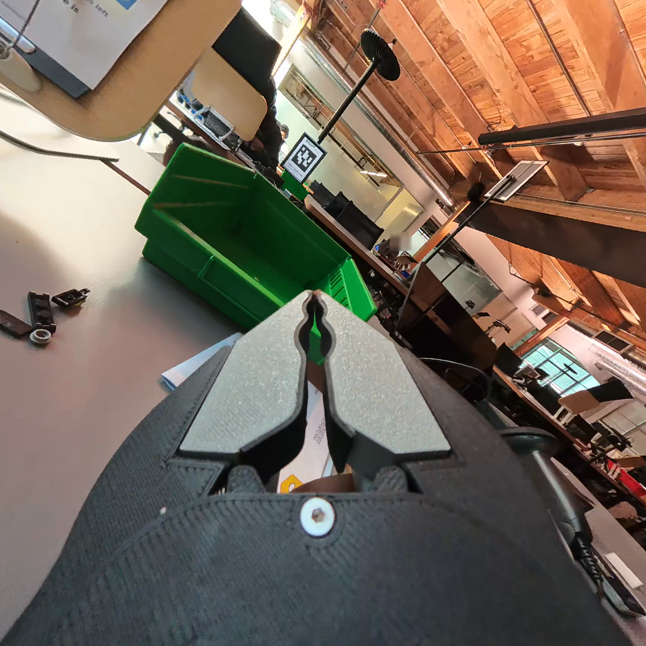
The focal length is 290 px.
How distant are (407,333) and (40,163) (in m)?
0.586

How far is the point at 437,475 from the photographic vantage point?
61 millimetres

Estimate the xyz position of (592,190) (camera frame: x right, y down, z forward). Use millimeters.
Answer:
(3935, -1945, 4261)

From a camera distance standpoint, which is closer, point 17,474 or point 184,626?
point 184,626

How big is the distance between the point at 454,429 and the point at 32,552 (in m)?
0.139

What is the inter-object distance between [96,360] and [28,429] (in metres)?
0.047

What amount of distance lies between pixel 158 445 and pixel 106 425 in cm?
9.9

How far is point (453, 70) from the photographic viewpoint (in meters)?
4.325

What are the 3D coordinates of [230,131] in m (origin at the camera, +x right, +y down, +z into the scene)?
(-0.462, -0.961, 1.408)

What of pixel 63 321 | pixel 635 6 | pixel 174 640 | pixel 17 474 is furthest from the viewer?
pixel 635 6

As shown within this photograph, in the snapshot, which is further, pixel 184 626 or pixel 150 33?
pixel 150 33

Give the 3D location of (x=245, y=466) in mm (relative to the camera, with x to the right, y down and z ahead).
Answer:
(-17, 31, 61)

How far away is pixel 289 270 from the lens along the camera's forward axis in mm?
524

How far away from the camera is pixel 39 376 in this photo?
0.130 meters

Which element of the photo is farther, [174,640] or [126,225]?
[126,225]

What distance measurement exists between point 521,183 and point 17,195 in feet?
7.922

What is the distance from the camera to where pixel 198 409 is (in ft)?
0.239

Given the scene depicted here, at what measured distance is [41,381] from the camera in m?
0.130

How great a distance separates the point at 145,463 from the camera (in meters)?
0.061

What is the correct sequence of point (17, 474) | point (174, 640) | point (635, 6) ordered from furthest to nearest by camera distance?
point (635, 6)
point (17, 474)
point (174, 640)

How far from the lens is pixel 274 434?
68 mm

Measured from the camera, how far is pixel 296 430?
7.4 cm

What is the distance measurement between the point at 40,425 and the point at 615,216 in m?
5.518
